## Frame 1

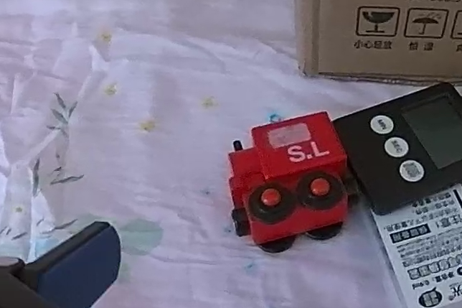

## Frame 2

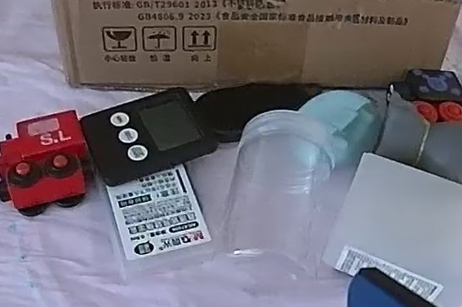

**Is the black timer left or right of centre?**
left

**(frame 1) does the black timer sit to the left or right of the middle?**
right

